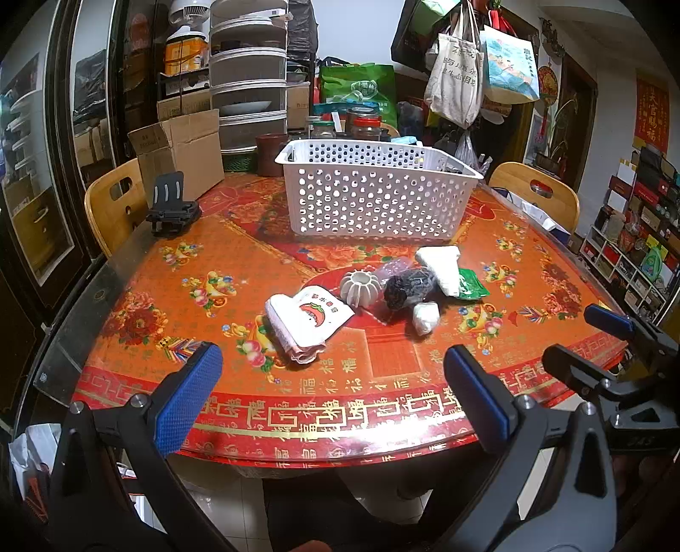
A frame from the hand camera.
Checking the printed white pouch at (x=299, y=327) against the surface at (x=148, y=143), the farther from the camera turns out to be the surface at (x=148, y=143).
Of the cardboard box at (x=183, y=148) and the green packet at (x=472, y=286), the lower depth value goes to the green packet.
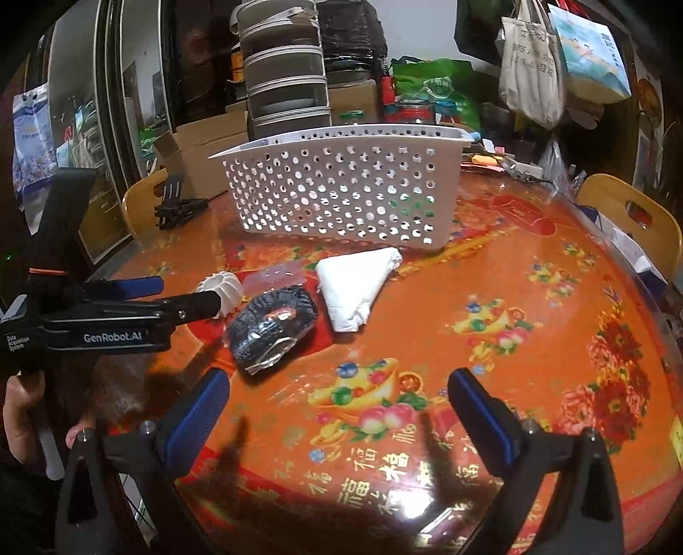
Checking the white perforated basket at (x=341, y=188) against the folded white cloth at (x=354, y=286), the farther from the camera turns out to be the white perforated basket.
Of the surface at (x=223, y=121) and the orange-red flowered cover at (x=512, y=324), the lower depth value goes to the orange-red flowered cover at (x=512, y=324).
